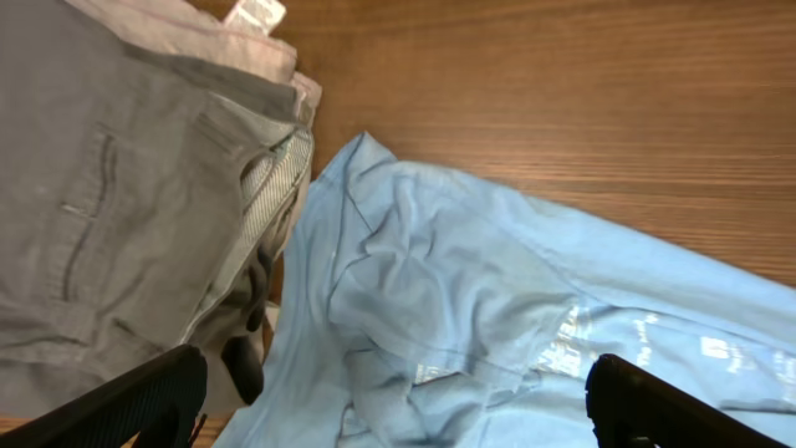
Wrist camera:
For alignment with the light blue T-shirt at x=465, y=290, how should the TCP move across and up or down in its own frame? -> 0.055 m right / 0.122 m down
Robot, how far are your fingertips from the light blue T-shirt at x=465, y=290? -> approximately 0.244 m
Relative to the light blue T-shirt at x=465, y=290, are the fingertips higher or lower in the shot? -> lower
